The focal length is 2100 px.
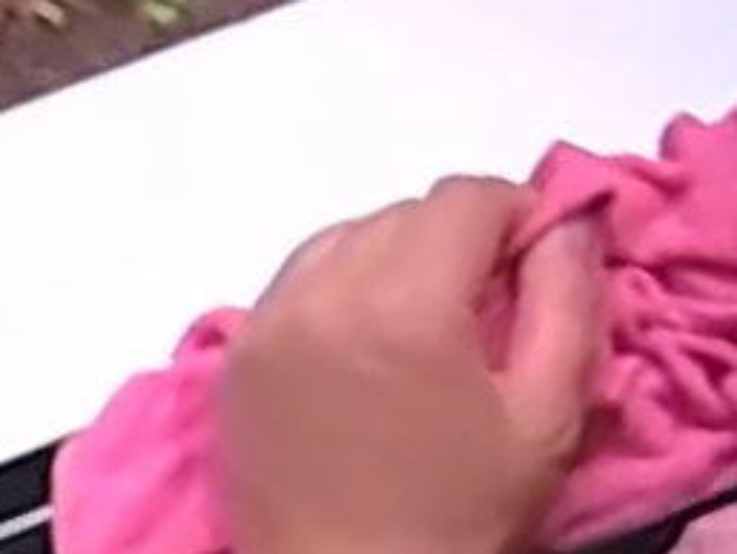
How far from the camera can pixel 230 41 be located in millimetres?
656

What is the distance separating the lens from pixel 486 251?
521 millimetres

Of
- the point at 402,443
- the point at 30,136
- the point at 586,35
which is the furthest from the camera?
the point at 586,35

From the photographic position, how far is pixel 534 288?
0.533 m

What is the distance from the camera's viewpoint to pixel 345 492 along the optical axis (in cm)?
49.2

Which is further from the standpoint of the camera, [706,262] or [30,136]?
[30,136]

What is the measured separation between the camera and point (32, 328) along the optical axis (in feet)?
2.266

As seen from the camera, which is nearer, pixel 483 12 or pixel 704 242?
pixel 704 242

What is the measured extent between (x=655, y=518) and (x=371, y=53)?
0.214m

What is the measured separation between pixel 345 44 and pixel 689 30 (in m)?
0.130

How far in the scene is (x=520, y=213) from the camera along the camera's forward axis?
539 mm

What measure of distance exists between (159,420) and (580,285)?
0.375 ft

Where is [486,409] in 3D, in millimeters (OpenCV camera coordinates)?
(28, 31, 496)

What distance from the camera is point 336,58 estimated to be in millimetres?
686

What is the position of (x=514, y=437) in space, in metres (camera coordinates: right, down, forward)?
(0.035, 0.038, 0.500)

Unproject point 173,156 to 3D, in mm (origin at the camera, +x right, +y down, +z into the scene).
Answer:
(-62, -38, 670)

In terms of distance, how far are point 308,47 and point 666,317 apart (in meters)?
0.171

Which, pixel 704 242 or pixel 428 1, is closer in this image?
pixel 704 242

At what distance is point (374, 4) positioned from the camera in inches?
26.66

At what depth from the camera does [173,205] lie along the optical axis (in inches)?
26.71

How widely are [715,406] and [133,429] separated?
6.09 inches

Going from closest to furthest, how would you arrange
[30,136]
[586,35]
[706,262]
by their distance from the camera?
[706,262]
[30,136]
[586,35]

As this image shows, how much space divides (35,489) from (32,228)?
138 mm
